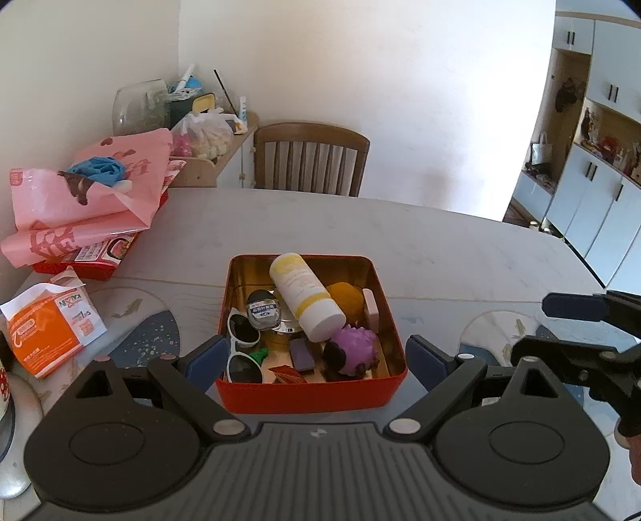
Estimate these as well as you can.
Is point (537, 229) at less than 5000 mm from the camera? Yes.
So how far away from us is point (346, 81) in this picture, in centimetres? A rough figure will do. 101 cm.
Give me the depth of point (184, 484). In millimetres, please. 39 mm.
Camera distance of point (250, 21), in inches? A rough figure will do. 33 in.
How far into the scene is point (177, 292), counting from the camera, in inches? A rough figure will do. 15 in.
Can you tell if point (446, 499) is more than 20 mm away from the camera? Yes.
